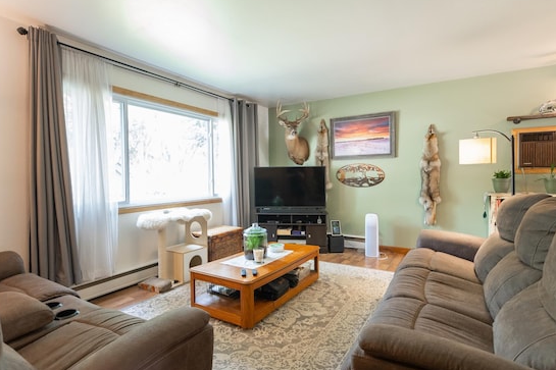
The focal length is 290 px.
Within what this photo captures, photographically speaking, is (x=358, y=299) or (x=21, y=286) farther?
(x=358, y=299)

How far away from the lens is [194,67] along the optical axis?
3384mm

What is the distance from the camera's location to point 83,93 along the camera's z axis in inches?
106

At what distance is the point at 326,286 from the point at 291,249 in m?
0.52

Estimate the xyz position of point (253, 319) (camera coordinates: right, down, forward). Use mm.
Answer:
(-186, 1001, 2159)

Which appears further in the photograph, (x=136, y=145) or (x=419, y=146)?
(x=419, y=146)

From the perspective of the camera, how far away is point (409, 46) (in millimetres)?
2963

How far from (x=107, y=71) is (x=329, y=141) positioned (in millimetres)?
3266

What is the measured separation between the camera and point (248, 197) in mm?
4750

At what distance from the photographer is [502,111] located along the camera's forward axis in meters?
3.84

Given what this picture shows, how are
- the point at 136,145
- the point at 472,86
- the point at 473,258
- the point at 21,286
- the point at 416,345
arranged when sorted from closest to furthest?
the point at 416,345 < the point at 21,286 < the point at 473,258 < the point at 136,145 < the point at 472,86

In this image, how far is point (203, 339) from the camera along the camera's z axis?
121 centimetres

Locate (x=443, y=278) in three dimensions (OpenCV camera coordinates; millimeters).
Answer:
(1090, 622, 1970)

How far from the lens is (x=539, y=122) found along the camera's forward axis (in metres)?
3.68

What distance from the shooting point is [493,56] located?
3.30 metres

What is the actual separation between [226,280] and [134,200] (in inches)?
70.3

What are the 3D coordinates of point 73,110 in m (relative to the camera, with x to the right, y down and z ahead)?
(-1.88, -0.68, 2.62)

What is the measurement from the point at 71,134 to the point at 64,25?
2.96 feet

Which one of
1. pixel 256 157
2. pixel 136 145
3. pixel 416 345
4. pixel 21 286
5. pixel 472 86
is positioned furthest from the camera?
pixel 256 157

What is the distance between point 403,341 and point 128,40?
3.10m

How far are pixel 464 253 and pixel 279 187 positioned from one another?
269 centimetres

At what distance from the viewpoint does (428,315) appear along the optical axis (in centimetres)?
148
